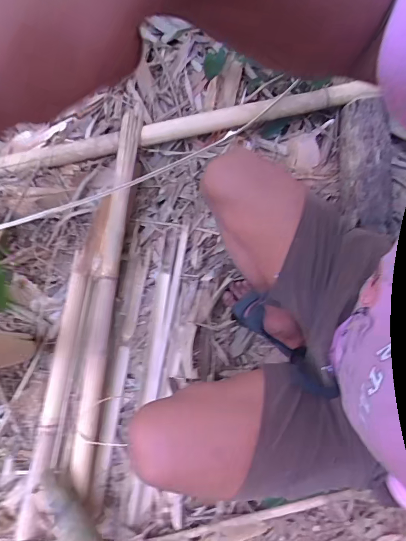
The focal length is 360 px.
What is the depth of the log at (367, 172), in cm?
83.3
